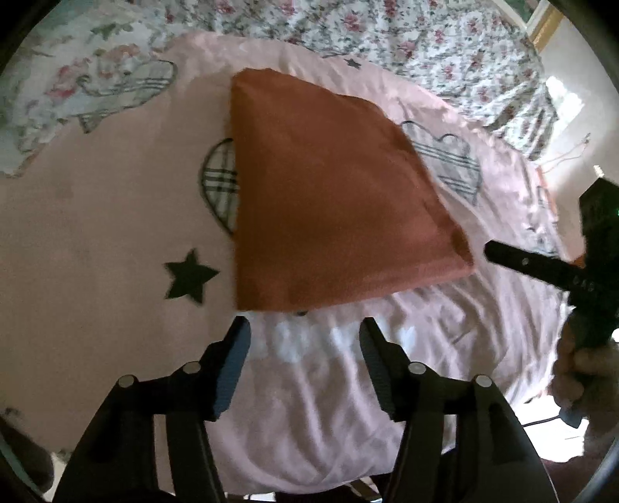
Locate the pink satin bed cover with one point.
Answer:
[96, 240]

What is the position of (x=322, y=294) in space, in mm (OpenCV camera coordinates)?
(13, 25, 167)

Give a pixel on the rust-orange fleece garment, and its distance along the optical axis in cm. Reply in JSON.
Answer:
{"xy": [332, 216], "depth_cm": 18.2}

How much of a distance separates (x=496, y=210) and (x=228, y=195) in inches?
18.29

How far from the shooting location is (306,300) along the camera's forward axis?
164 millimetres

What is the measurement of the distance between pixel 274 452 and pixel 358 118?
360 mm

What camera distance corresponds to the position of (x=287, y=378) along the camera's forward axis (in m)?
0.156

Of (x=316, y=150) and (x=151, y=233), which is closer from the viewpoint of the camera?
(x=151, y=233)

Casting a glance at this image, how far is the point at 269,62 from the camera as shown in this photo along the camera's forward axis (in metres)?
0.315

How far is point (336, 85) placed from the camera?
0.338 metres

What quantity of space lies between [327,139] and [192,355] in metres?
0.226

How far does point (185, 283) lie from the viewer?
163 mm

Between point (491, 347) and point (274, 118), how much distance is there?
14.22 inches

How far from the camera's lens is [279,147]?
0.191m

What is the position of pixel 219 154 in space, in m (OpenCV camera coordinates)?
(-0.092, -0.113, 0.228)

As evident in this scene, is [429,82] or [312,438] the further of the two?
[429,82]

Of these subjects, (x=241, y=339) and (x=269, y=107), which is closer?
(x=241, y=339)

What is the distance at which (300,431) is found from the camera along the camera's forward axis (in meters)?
0.140

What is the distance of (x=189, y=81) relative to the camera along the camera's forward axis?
26.0 cm
